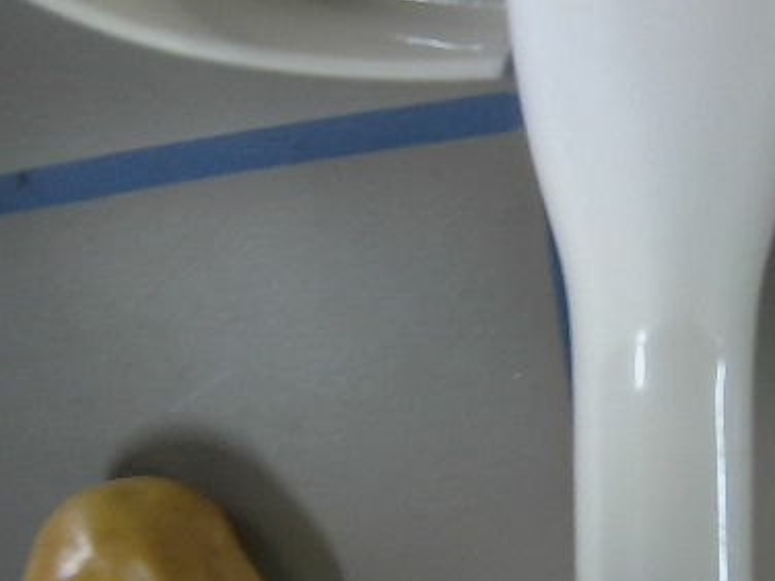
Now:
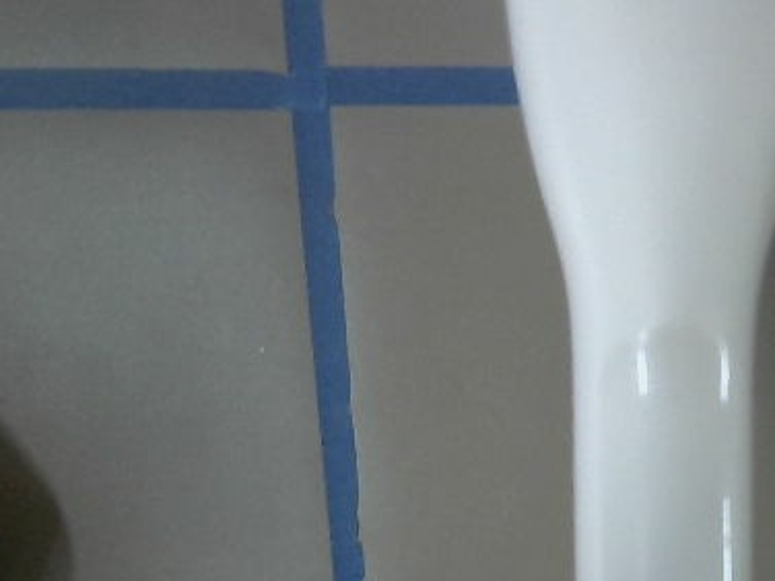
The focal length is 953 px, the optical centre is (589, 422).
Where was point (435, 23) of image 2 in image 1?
hidden
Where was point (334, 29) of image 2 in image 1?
hidden
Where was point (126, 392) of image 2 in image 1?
[391, 432]
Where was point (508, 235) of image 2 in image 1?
hidden
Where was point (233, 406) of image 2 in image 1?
[494, 436]
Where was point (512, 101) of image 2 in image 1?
hidden
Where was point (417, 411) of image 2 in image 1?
hidden
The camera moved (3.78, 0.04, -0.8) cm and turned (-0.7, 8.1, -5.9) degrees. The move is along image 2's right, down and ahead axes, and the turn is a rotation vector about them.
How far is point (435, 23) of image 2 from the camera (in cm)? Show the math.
Match in image 1: hidden, so can't triangulate
Depth by eye ≈ 25.2 cm
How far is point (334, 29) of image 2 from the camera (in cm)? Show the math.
Match in image 1: hidden, so can't triangulate
Depth by eye ≈ 24.9 cm
